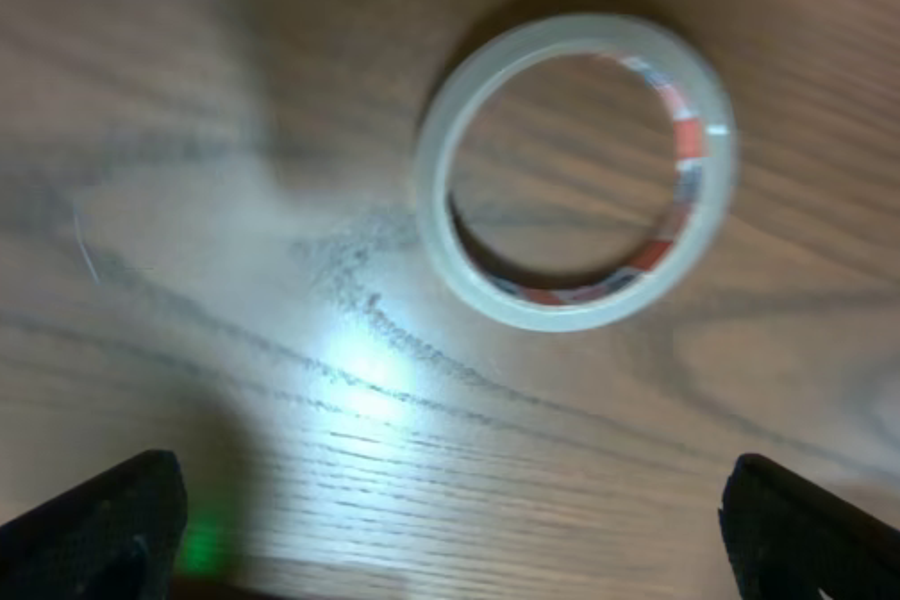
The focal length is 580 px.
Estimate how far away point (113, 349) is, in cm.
18.3
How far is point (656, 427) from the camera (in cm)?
22.3
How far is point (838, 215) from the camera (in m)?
0.19
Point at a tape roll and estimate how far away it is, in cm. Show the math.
Location: (620, 38)
Edge pixels: (416, 173), (736, 173)
Apparent size = 736 − 416 = 320 px
Actual size ≈ 9.4 cm
Depth = focal length × actual size / apparent size = 580 × 9.4 / 320 = 17.0 cm
